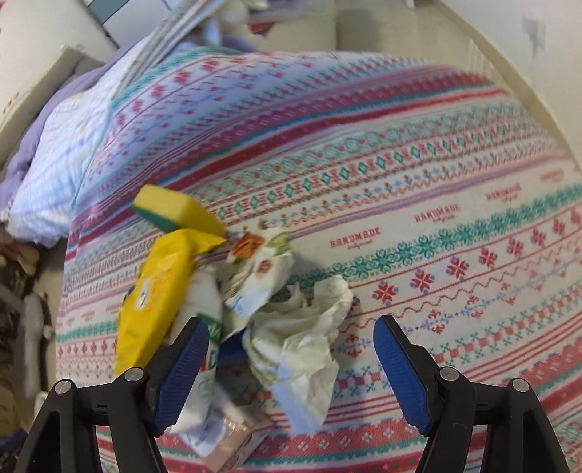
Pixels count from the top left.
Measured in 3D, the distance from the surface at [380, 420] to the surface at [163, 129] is 310 millimetres.
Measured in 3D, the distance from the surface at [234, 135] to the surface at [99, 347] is 315 millimetres.
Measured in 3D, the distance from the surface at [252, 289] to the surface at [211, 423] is 99 millimetres.
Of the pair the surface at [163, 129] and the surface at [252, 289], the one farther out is the surface at [163, 129].
